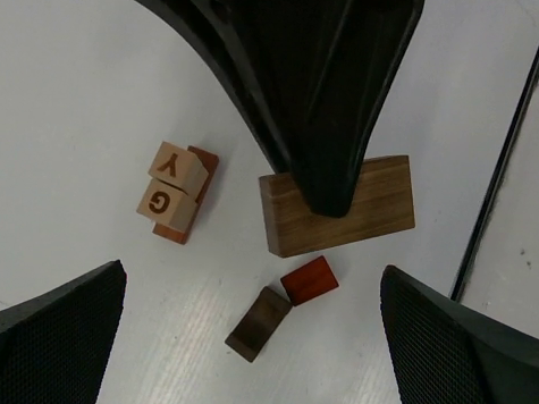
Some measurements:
The estimated depth of the brown block near <252, 333> from the camera is 39.0 cm.
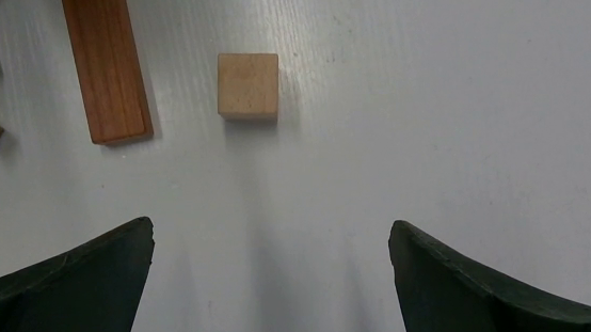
The estimated depth of the dark brown block near <95, 2> from the camera is 21.8 cm.
